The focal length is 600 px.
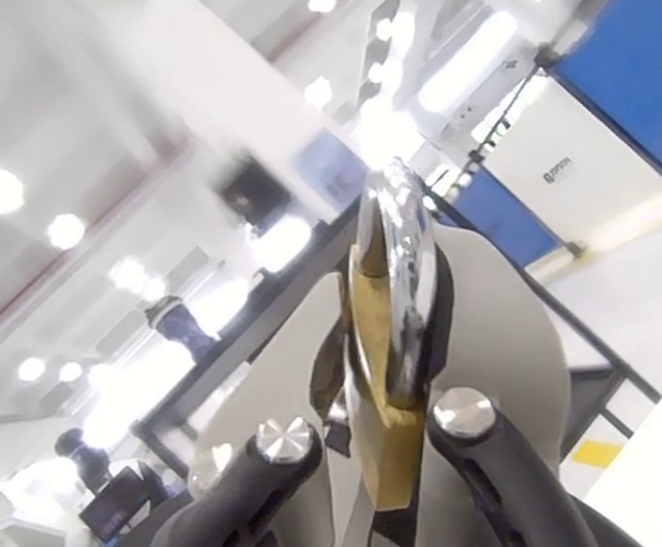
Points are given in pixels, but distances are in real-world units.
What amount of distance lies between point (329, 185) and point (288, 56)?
2.948m

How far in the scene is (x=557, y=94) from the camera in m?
3.330

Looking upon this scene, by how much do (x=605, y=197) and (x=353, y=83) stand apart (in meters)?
3.539

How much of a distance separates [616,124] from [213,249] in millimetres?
4367

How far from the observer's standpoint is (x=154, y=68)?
352.5cm

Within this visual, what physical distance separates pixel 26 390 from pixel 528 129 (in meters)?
5.977

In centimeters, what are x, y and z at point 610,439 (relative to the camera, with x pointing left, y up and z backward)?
(-82.1, -49.1, -166.1)

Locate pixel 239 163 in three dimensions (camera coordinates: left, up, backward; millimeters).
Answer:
(564, 680, -3806)

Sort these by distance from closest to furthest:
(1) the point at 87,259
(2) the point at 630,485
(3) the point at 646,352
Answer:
(2) the point at 630,485, (3) the point at 646,352, (1) the point at 87,259

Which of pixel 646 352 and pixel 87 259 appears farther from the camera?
pixel 87 259

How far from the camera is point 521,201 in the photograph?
14.209ft

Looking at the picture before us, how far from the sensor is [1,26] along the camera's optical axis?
4.014 meters

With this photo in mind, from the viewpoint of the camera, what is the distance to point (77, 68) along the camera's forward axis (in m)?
4.655

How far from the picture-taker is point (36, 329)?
6369 mm

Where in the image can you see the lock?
(381,368)

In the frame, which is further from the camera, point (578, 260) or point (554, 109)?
point (578, 260)

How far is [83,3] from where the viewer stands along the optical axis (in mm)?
3408

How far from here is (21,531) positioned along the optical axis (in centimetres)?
599.4
